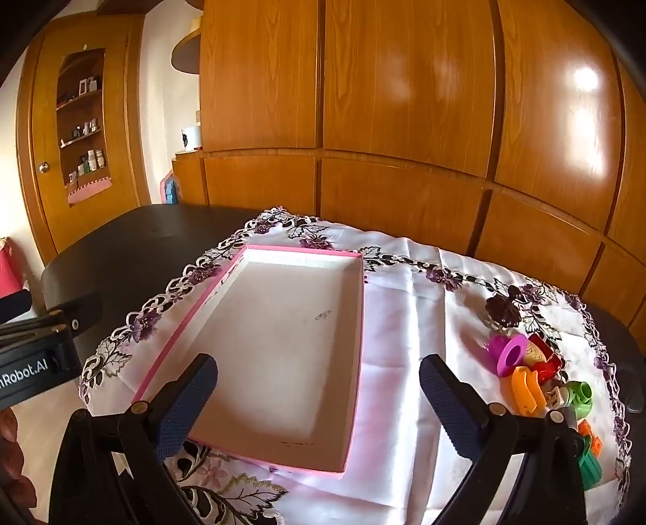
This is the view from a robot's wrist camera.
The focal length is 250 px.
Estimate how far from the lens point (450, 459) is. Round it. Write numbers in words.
Sixteen centimetres
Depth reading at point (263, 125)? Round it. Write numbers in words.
Fifty-two centimetres
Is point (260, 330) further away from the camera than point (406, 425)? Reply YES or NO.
YES
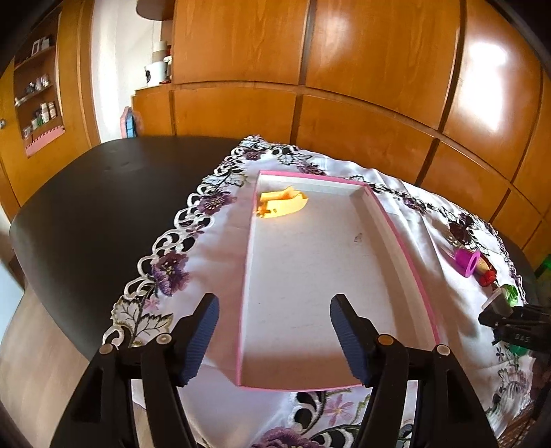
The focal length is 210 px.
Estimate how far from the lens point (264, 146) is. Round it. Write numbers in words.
Forty-eight centimetres
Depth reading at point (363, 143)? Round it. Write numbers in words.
Forty-seven centimetres
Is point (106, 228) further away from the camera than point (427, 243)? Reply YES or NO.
NO
